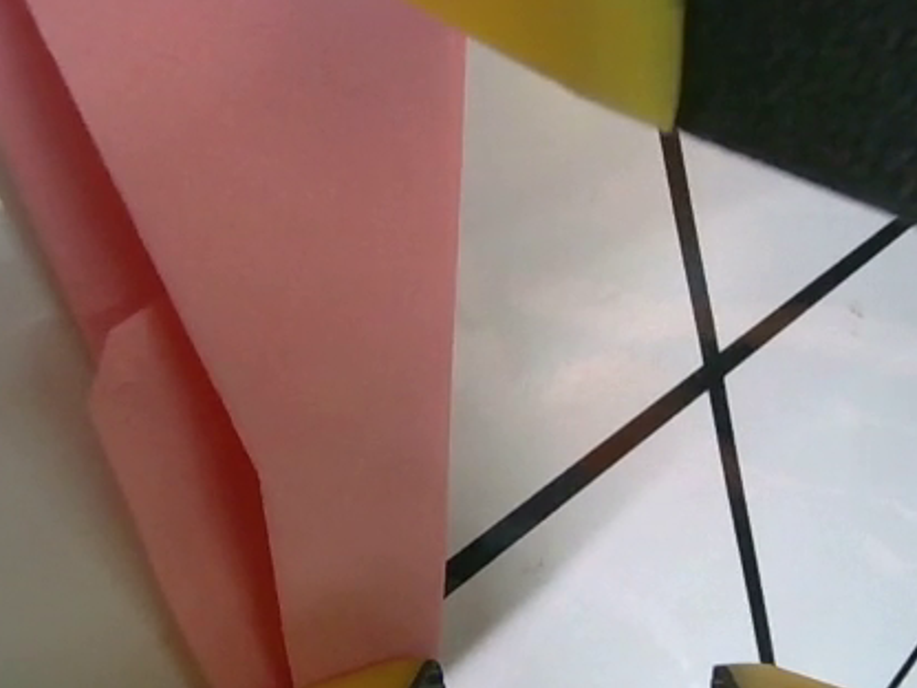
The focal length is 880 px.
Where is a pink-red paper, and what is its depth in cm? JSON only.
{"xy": [225, 120], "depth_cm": 7.4}
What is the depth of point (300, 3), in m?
0.07
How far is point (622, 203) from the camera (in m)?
0.11
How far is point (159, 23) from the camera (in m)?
0.07
